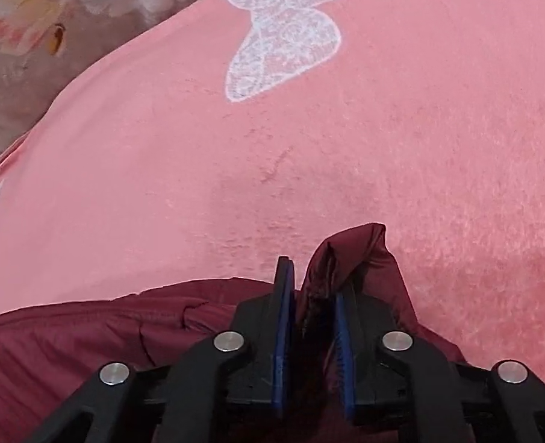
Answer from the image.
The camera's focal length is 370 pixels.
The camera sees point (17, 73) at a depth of 44 centimeters.
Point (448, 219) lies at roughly 15 centimeters from the camera.
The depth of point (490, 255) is 13 centimeters.
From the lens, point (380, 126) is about 20 centimeters away.
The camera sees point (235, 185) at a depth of 23 centimeters.
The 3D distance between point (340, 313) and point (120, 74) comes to 44 centimeters.
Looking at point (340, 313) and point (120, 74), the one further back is point (120, 74).
